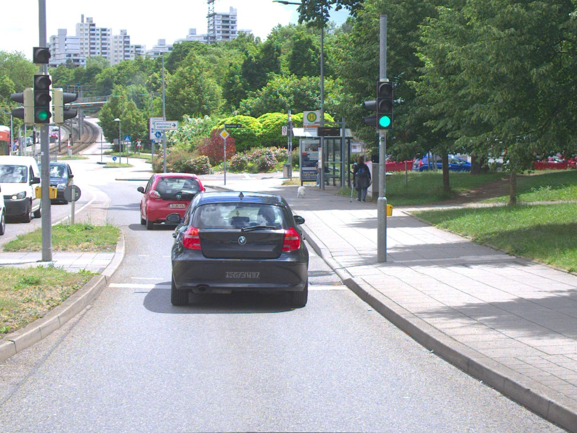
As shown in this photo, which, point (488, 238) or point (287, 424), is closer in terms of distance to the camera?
point (287, 424)

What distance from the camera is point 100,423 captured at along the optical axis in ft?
27.1

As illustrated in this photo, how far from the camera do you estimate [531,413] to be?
339 inches

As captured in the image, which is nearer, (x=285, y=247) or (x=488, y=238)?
(x=285, y=247)

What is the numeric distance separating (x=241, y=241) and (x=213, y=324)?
1116mm

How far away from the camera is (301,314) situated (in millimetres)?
14952

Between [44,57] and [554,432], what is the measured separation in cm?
1424

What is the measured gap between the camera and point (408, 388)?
9.72 m

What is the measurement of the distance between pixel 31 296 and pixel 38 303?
2.77 feet

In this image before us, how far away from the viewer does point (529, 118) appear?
23088 millimetres

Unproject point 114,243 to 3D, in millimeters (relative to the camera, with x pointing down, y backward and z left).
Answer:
(528, -24171, 3411)

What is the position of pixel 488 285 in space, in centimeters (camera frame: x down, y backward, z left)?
(93, -1684, -272)

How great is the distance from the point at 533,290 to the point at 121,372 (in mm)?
7215

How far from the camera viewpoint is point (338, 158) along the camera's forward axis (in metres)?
60.7

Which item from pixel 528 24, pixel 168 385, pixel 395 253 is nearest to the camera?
pixel 168 385

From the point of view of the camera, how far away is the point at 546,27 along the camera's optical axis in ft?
73.9

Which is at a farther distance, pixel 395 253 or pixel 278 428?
pixel 395 253

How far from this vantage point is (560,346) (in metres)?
11.0

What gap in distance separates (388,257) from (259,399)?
43.8 ft

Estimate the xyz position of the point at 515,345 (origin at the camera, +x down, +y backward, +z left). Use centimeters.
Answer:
(116, -1116, -205)

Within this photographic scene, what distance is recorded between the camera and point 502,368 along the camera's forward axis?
992 cm

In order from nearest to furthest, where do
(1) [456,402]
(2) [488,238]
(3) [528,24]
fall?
(1) [456,402] < (3) [528,24] < (2) [488,238]

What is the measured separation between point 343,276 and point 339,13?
1290 inches
